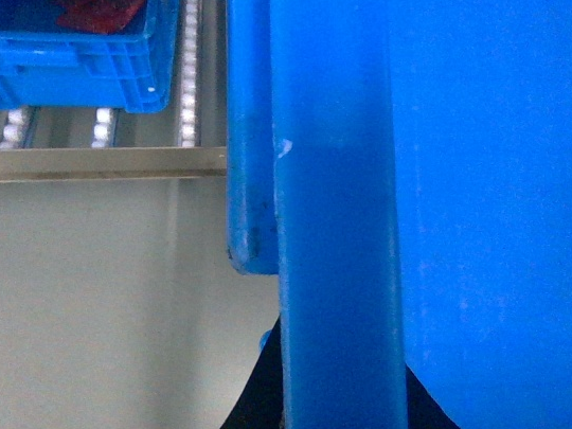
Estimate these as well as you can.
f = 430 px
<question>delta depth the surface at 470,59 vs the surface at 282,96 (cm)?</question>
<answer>16.3</answer>
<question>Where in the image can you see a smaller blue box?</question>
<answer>57,63</answer>
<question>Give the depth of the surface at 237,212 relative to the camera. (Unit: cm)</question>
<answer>7.9</answer>
